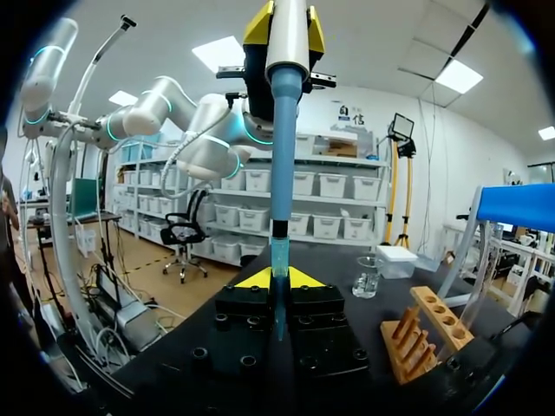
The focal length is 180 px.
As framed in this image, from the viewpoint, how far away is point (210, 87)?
2434 millimetres

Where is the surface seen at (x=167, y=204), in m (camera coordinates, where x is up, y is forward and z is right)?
(-0.025, 2.258, -1.615)

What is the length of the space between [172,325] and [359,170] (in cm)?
248.5

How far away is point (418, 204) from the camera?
1970mm

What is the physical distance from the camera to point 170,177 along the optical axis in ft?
7.402

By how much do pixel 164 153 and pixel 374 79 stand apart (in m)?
3.186

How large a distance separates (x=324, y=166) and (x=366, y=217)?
32.15 inches

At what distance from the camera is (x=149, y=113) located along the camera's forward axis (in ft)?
1.159

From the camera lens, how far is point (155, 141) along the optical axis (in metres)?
2.775

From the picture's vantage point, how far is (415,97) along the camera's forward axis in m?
1.902

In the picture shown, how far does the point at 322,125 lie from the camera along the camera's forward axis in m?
2.272

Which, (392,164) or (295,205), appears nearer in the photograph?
(392,164)

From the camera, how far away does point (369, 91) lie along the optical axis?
6.883 ft

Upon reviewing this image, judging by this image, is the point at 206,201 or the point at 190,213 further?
the point at 206,201

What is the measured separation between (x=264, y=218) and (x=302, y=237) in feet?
1.446

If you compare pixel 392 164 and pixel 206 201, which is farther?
pixel 206 201

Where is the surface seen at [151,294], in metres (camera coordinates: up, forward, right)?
(-0.831, 1.188, -1.172)
